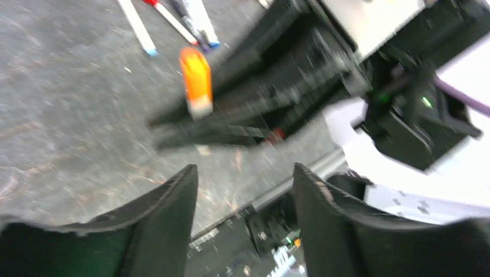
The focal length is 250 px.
Q1. Given a maximum fingertip travel of 5 inches, is the red-ended pen at (181, 29) out of reach of the gripper?
A1. yes

Q2. Quick question: if the gripper goes left, does it move away from the orange-ended pen at (196, 69)?
A2. no

Q3. If the gripper were moved 0.5 inches forward, would its fingertips pass beyond the orange-ended pen at (196, 69)?
A3. no

